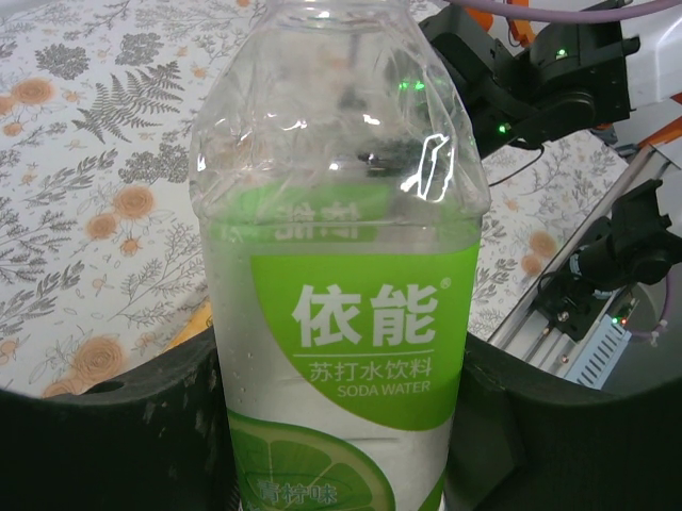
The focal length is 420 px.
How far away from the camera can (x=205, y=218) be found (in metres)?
0.07

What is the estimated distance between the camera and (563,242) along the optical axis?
0.56 metres

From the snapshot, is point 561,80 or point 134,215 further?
point 134,215

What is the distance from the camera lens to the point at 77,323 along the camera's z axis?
39.4cm

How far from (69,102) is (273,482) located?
558 mm

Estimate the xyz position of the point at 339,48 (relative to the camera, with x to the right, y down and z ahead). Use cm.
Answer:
(0.0, -4.0, 7.9)

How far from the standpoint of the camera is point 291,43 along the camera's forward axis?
80mm

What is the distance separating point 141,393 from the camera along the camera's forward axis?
0.231 feet

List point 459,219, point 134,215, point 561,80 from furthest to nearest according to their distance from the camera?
point 134,215 → point 561,80 → point 459,219

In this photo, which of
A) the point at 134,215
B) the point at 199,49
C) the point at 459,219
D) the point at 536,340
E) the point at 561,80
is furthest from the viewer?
the point at 199,49

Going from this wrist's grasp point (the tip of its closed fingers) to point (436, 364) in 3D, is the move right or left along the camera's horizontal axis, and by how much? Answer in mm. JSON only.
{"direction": "right", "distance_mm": 18}

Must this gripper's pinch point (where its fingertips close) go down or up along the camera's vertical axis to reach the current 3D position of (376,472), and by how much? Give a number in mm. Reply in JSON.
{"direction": "down", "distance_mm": 26}

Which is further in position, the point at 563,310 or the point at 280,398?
the point at 563,310

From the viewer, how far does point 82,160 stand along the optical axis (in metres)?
0.47

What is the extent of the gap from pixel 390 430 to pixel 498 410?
24 millimetres

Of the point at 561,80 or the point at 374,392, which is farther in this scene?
the point at 561,80

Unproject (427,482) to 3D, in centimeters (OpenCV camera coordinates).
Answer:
(2.0, 5.0, 9.1)

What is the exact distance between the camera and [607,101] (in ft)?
0.97

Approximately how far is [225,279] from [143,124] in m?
0.51

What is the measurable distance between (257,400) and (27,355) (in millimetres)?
400

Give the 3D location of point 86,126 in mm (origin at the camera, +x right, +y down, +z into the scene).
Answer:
(-294, -153, 485)

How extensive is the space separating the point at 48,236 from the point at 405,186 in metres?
0.47

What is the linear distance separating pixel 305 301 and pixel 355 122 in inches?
1.28

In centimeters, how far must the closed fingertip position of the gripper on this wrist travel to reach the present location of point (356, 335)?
7.5

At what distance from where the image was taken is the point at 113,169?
0.47 metres

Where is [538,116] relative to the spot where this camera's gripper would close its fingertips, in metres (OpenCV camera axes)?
(0.150, -0.123, 0.160)

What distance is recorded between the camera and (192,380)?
8.0 cm
